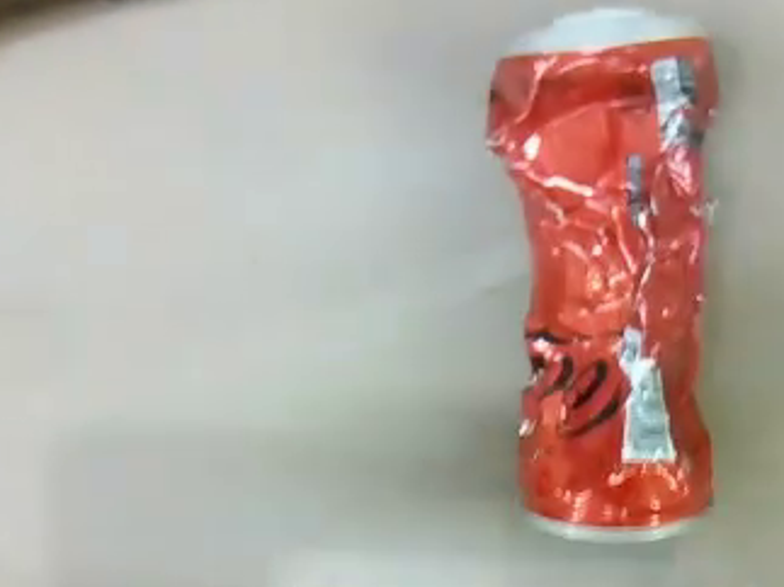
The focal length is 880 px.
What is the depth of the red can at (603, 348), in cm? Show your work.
Physical span ≈ 12.6 cm
Edges: (603, 10), (603, 537)
Span in pixels = 537 - 10 = 527 px
Depth = focal length * physical span / span in pixels = 880 * 12.6 / 527 = 21.0 cm
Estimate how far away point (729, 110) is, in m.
0.23
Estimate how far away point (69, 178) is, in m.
0.25
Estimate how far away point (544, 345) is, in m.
0.22
